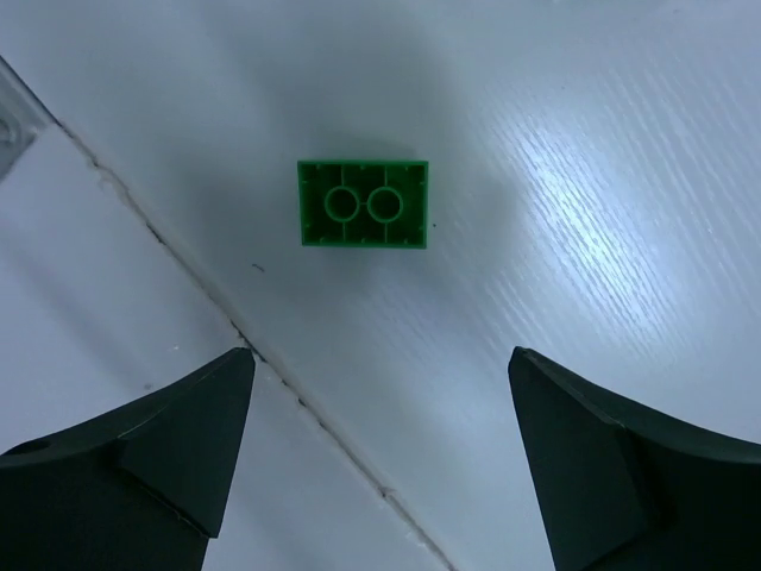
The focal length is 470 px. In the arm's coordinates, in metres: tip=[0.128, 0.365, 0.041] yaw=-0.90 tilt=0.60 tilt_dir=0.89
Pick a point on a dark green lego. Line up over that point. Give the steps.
Dark green lego: at (358, 202)
Where the gripper would land: (400, 305)
Offset right in the picture ≈ -0.012 m
Offset up in the picture ≈ 0.046 m
Picture right, in the arm's axes = (cos(yaw), sin(yaw)) = (cos(-0.90), sin(-0.90)) = (0.622, -0.783)
Picture up, in the arm's axes = (-sin(yaw), cos(yaw)) = (0.783, 0.622)
Move = offset right · picture right + offset up · picture up = -0.012 · (0.622, -0.783) + 0.046 · (0.783, 0.622) = (0.029, 0.038) m
New position = tip + move = (0.128, 0.365) + (0.029, 0.038) = (0.157, 0.403) m
Distance to move = √(0.029² + 0.038²) = 0.048 m
Already lined up (within 0.02 m)? 0.048 ≥ 0.02, so no
